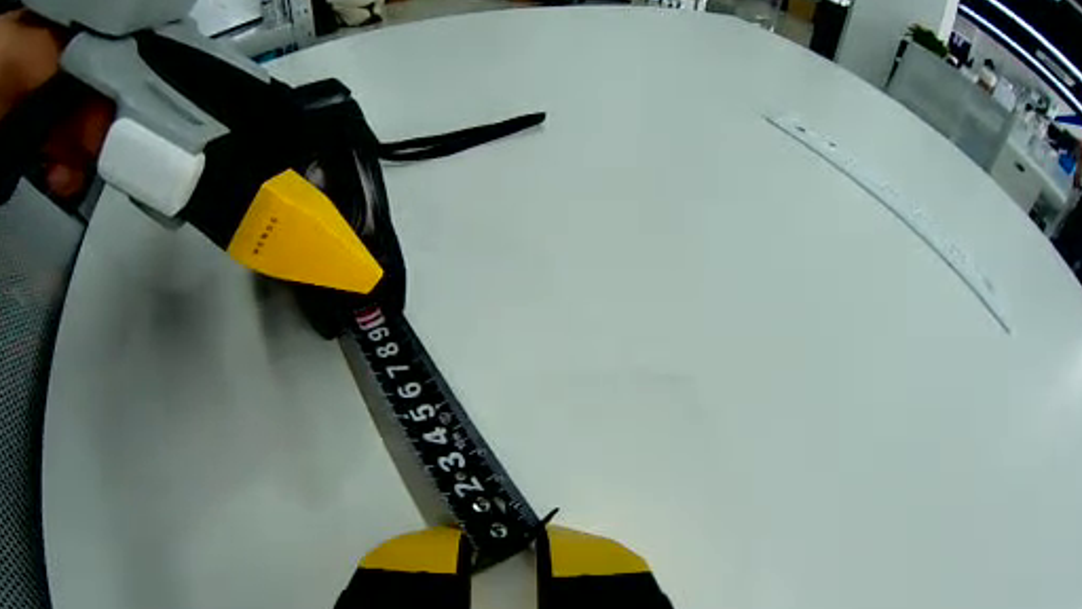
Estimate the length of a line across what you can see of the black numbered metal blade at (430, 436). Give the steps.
Physical span ≈ 2.0 cm
Edges: (411, 450), (465, 414)
Span in the image = sqrt((465 - 411)^2 + (450 - 414)^2) = 65 px
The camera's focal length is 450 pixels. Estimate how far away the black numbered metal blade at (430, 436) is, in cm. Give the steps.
Distance from the camera = focal length * physical span / span in the image = 450 * 2.0 / 65 = 13.8 cm
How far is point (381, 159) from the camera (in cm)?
25.8
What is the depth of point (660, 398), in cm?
15.5
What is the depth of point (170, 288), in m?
0.189
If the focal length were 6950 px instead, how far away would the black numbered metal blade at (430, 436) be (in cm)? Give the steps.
Distance from the camera = focal length * physical span / span in the image = 6950 * 2.0 / 65 = 213.8 cm
